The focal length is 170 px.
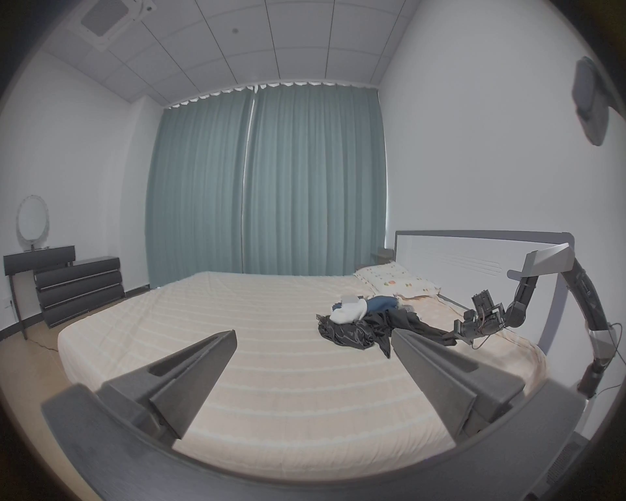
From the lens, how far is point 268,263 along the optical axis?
77.03 inches

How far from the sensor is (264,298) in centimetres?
101.4

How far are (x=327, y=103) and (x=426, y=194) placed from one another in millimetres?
1749

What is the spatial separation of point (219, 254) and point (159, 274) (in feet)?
3.739

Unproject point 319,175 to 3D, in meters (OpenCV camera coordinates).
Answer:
(0.083, -0.869, 1.863)

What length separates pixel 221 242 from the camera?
1917 mm

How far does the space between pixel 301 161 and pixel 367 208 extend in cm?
96.2

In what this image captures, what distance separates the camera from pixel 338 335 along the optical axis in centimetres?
60.3

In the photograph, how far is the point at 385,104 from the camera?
1.636 m

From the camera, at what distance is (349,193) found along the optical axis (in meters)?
1.897

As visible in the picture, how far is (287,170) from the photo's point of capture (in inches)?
72.77

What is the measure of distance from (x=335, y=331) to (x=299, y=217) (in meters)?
1.485

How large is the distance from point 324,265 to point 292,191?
932 mm

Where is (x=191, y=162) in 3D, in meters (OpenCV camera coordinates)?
(-1.614, -1.175, 1.801)

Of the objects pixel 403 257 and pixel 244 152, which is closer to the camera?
pixel 403 257

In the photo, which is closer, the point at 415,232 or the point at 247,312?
the point at 247,312

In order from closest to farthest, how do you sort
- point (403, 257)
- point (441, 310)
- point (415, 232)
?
point (441, 310), point (415, 232), point (403, 257)

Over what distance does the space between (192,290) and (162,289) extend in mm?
240

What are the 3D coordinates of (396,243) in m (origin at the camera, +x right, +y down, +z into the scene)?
(0.846, -0.072, 1.598)

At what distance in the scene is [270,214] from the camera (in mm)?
1901

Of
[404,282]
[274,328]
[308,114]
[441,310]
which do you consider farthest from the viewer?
[308,114]

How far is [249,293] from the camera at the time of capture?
1.088 metres
